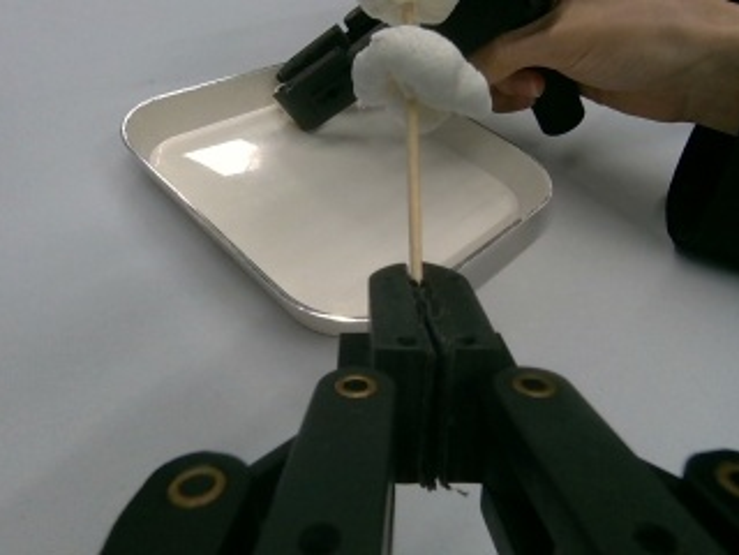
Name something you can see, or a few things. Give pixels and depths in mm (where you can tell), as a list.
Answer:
- white marshmallow (414, 70): 113 mm
- white tray (333, 218): 213 mm
- thin wooden skewer (414, 183)

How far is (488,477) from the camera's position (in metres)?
0.078

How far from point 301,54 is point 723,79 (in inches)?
7.30

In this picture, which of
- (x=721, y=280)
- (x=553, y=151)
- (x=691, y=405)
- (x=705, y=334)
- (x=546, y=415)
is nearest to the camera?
(x=546, y=415)

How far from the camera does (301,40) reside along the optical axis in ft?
1.077

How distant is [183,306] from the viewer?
0.562ft

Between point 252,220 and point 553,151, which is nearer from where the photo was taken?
point 252,220

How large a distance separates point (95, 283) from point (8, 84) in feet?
0.473

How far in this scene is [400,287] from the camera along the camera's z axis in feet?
0.335

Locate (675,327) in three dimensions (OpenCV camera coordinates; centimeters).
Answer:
(12.6, 2.1, 20.8)

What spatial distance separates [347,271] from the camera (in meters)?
0.194

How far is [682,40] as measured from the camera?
0.201 meters

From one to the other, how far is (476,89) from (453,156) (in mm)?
141

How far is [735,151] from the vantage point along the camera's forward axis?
0.206 metres

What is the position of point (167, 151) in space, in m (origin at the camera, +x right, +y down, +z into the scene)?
(-0.091, -0.057, 0.224)

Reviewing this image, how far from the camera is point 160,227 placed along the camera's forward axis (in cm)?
19.4

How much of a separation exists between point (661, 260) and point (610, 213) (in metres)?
0.034

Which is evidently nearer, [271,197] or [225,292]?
[225,292]
